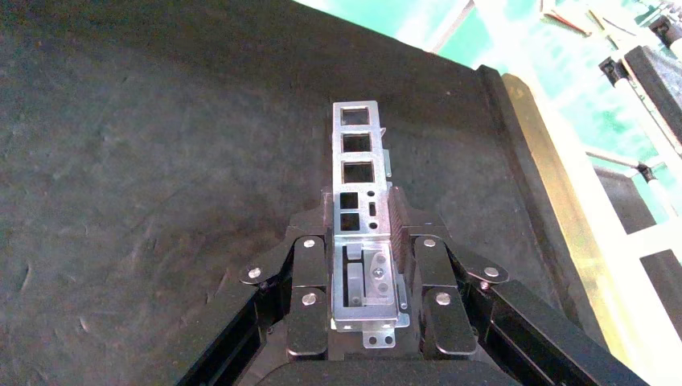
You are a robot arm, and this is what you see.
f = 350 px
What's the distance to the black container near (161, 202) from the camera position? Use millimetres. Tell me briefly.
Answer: Maybe 154 mm.
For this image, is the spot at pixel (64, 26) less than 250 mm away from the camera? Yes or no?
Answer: Yes.
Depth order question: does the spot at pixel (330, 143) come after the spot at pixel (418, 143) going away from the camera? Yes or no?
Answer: No.
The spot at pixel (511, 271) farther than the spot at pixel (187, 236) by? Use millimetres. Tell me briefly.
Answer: By about 87 mm.
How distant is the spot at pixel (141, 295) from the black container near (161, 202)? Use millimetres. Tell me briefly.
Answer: Straight line: 41 mm.
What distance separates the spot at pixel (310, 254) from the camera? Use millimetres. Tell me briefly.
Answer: 110 mm.
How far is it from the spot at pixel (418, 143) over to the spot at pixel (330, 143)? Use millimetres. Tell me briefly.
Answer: Close to 75 mm.
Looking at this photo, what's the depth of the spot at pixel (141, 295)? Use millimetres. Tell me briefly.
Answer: 135 mm from the camera.
